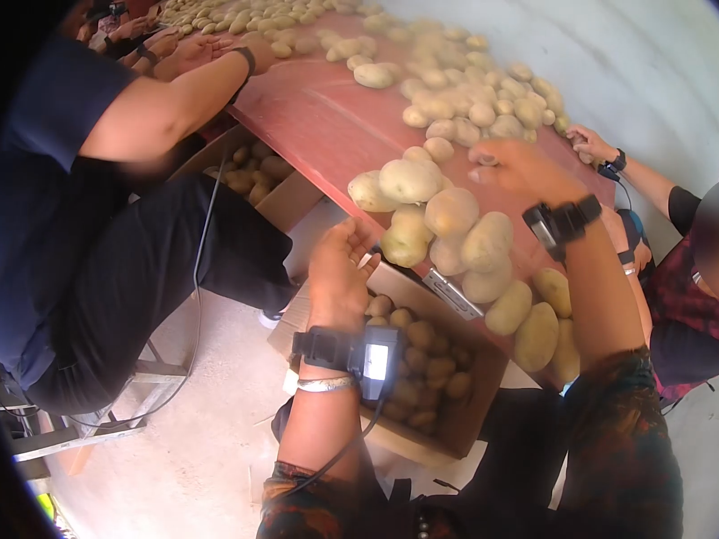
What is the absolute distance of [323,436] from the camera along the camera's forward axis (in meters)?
0.221

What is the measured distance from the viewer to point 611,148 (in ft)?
1.374

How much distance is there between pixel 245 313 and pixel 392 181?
1.945ft

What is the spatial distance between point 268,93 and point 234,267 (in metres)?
0.388

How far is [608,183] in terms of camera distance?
59.0 centimetres

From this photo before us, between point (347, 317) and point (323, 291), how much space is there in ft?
0.109

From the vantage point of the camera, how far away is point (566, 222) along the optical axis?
0.671 ft

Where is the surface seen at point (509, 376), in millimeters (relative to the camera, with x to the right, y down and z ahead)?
(311, 226, 487)

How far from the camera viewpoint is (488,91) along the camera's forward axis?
19.18 inches

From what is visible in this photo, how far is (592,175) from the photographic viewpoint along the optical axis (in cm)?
58.4

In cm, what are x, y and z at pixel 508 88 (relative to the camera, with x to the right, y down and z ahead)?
(35.1, -46.1, 50.4)

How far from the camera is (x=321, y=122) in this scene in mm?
473

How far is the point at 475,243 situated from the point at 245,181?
56.2cm

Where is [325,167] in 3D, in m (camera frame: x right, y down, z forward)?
(-0.060, -0.171, 0.440)

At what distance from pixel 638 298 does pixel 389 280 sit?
0.554 m

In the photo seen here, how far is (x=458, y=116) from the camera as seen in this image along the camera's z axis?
0.462 meters

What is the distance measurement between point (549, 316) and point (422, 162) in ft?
0.933

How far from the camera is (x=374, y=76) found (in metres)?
0.499
